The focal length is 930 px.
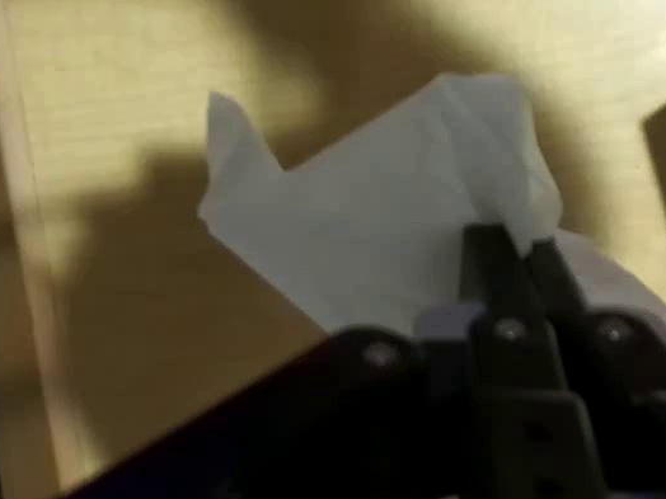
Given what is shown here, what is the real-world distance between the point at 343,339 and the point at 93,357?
1.185 ft

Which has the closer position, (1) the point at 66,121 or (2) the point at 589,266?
(2) the point at 589,266

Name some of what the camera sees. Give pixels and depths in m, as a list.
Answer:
- white tissue (380, 208): 0.183 m

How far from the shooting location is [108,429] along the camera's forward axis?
1.542 feet

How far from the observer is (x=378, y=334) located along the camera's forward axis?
12.3cm

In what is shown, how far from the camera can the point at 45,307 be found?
0.461 meters

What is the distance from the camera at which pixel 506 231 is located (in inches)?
6.45

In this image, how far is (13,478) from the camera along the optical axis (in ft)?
1.864

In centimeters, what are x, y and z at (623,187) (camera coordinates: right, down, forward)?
(12.0, -2.6, 38.3)

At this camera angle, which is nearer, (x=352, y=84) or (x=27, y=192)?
(x=352, y=84)

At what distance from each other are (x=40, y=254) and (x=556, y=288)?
1.174 feet

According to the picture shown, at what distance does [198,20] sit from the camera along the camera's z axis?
0.406 metres

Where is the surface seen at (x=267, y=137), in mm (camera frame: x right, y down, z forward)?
(-29, -50, 411)

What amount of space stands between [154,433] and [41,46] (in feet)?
0.636

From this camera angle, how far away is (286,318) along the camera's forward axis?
432 millimetres

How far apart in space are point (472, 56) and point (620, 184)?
0.081m

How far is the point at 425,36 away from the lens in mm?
385

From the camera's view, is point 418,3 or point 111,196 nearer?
point 418,3
